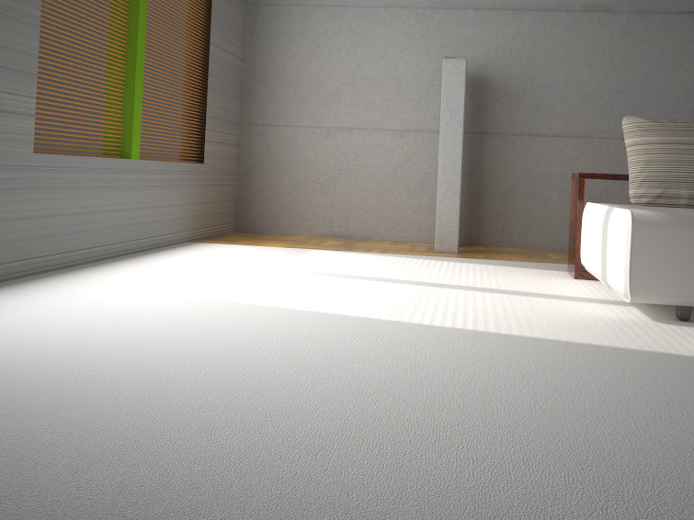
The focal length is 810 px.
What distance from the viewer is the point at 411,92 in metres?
7.86

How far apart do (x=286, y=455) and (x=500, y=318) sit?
6.87 feet

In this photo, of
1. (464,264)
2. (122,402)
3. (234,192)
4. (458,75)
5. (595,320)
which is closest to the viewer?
(122,402)

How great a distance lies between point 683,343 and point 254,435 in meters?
2.12

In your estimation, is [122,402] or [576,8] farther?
[576,8]

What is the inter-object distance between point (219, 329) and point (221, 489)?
1.61 m

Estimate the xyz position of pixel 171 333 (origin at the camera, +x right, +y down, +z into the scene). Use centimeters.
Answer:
(-66, 27, 313)

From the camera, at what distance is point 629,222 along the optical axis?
3857 millimetres

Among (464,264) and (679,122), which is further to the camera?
(464,264)

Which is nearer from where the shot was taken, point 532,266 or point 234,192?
point 532,266

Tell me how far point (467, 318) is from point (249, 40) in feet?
17.1

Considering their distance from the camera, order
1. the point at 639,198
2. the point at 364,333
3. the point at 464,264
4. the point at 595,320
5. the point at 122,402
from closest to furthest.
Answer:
the point at 122,402 → the point at 364,333 → the point at 595,320 → the point at 639,198 → the point at 464,264

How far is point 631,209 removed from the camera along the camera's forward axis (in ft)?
13.7

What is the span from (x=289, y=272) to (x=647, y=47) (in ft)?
14.7

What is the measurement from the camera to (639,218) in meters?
3.84

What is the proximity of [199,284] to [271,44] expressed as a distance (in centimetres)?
424

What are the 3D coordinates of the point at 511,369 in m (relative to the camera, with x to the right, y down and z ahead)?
(0.55, 0.37, 2.78)

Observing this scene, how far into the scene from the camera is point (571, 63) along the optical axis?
7597 mm

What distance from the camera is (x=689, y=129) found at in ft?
16.9

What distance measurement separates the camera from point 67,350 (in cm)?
279

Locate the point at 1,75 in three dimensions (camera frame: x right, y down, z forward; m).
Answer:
(-1.72, -0.92, 4.01)

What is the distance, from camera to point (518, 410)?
2302mm

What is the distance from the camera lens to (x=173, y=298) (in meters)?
3.96
